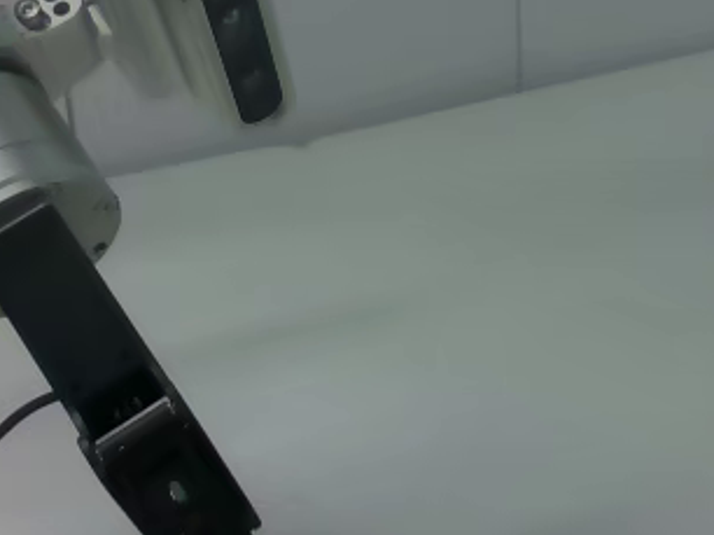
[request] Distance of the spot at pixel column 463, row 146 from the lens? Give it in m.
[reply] 1.002 m.
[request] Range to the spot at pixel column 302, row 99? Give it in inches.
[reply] 41.5 in.
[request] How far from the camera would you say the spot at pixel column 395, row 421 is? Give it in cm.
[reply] 58.3 cm.
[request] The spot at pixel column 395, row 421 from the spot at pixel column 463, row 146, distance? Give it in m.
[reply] 0.449 m.
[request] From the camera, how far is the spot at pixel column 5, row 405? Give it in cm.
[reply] 62.9 cm.
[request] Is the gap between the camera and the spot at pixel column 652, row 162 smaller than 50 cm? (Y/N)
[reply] N.
